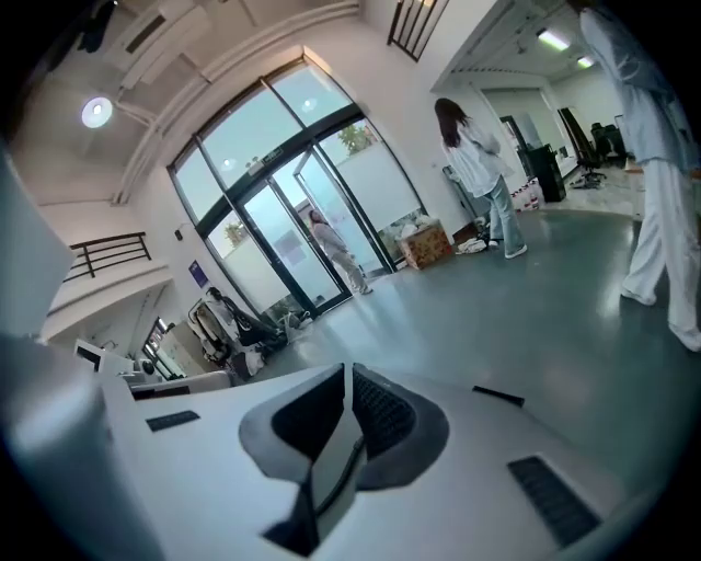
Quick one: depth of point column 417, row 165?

2.02 m.

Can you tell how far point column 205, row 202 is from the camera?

2.28 m.

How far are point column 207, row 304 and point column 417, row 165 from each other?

3.76 m.

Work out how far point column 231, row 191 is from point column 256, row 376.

3.04 m.

